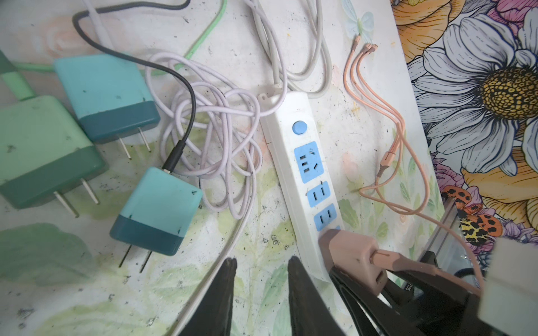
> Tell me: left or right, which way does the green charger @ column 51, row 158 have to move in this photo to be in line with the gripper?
right
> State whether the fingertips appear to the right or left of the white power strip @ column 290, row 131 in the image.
left
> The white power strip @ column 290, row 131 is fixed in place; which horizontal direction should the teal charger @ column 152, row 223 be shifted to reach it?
right
